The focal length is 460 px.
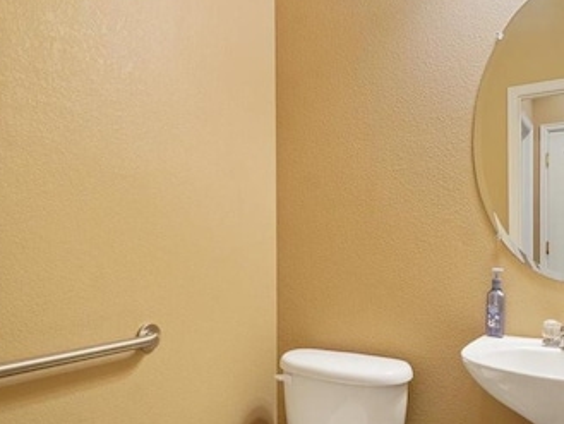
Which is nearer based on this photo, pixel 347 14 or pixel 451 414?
pixel 451 414

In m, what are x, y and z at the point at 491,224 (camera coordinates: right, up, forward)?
(0.68, -0.04, 1.40)

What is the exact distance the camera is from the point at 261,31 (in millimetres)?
1893

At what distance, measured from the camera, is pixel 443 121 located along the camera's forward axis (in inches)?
60.0

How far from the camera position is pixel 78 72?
1.32 metres

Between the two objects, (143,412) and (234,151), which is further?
(234,151)

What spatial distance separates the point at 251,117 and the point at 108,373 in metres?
1.00

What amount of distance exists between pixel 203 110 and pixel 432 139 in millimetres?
774

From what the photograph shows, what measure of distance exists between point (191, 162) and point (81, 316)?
577 mm

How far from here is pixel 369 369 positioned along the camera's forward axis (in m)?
1.39

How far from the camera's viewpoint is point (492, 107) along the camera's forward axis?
4.71ft

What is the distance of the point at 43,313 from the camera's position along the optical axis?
1.19 meters

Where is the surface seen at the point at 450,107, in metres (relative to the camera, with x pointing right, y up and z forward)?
(0.57, 0.35, 1.51)

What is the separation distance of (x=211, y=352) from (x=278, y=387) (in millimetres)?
420

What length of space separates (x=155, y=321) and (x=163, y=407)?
27 centimetres

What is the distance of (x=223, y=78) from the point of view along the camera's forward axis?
1711 millimetres

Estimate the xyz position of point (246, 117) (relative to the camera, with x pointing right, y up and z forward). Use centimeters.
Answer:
(-11, 34, 179)

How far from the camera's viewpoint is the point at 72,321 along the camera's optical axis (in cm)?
125

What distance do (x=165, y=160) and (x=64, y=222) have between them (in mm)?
359

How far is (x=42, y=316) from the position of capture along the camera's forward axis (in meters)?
1.19

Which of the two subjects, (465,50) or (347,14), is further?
(347,14)
